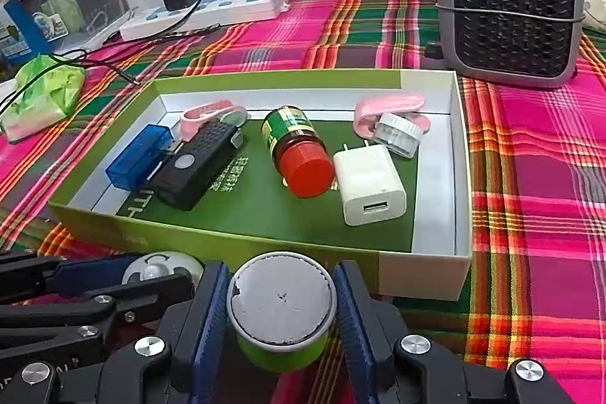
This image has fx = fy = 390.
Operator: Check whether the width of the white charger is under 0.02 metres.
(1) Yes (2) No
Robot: 2
